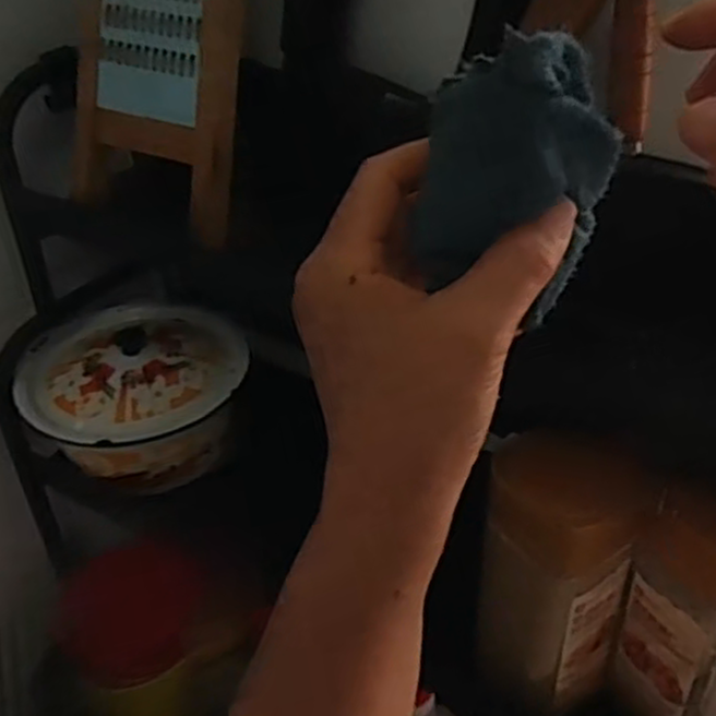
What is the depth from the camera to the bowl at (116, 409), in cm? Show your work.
Opposite edges: (12, 382), (244, 382)
Actual size parallel to the image plane ≈ 16.2 cm
Size in the image = 244 - 12 = 232 px
Focal length ≈ 840 px
Distance = focal length × actual size / size in the image = 840 × 16.2 / 232 = 58.7 cm
